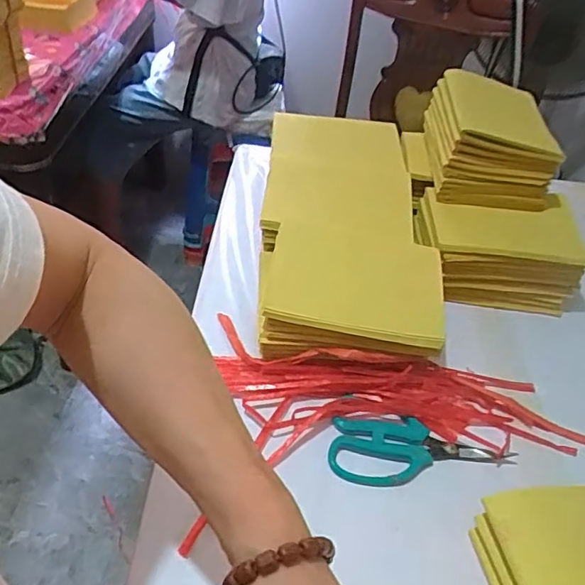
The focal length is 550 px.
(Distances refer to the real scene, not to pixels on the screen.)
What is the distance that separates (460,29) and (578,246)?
0.96 m

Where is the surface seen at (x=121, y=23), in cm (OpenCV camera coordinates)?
(-51.7, -81.3, 165.6)

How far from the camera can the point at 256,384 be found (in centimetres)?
49.0

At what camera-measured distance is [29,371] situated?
5.145 ft

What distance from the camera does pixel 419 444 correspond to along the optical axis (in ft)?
1.53

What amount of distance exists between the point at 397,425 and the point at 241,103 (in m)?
1.33

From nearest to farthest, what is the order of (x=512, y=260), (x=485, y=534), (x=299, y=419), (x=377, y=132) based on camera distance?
(x=485, y=534)
(x=299, y=419)
(x=512, y=260)
(x=377, y=132)

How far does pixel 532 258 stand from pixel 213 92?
48.39 inches

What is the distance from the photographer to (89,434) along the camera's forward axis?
1.46m

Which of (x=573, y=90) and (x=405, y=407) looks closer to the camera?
(x=405, y=407)

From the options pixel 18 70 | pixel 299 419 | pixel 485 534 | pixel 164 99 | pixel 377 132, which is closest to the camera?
pixel 485 534

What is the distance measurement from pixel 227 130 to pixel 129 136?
0.959 ft

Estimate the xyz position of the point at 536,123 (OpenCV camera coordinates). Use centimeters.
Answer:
(30.7, -21.2, 68.8)

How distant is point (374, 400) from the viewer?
19.19 inches

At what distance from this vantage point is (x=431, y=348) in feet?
1.56

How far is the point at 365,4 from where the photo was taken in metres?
1.38

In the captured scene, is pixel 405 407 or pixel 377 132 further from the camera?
pixel 377 132

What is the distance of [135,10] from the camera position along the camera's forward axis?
1657 millimetres

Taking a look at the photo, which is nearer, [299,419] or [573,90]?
[299,419]

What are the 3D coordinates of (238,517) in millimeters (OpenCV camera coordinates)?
(-23, 99, 240)

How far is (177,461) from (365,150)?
498 millimetres

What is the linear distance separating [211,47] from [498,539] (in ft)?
4.81

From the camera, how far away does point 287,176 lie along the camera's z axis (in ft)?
2.07
